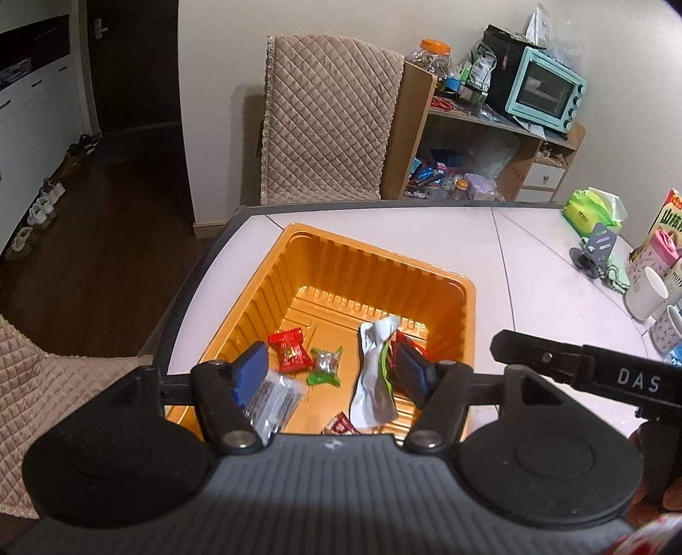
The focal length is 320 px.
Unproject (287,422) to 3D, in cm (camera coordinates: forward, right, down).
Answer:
(25.9, -4.0, 13.6)

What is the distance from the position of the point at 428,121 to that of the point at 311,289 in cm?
122.9

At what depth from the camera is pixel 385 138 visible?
102.6 cm

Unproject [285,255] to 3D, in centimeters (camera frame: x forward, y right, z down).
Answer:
(32.1, -4.8, -1.4)

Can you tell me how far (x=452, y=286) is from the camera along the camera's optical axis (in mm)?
323

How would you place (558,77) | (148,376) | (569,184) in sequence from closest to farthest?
(148,376)
(558,77)
(569,184)

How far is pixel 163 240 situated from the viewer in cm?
139.1

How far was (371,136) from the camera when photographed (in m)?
1.01

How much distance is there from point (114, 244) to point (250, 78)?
103.9 cm

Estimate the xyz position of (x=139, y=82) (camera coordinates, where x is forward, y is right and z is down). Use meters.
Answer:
(1.877, -1.557, -1.508)

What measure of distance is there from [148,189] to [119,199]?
0.20 m

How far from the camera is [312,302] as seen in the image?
35.6 cm

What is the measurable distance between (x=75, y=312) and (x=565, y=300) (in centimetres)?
163.3

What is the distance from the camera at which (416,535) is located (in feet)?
0.11

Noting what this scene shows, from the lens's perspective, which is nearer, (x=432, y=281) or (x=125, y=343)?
(x=432, y=281)

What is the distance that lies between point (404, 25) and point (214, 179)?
1.01m

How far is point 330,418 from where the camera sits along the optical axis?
0.883ft

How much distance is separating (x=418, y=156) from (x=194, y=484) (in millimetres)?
1318

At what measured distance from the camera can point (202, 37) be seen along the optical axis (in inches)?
31.96

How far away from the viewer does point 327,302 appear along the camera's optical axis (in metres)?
0.36

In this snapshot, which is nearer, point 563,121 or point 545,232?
point 545,232

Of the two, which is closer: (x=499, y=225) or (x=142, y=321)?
(x=499, y=225)

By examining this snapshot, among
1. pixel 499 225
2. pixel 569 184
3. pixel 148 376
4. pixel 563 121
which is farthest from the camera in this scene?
pixel 569 184
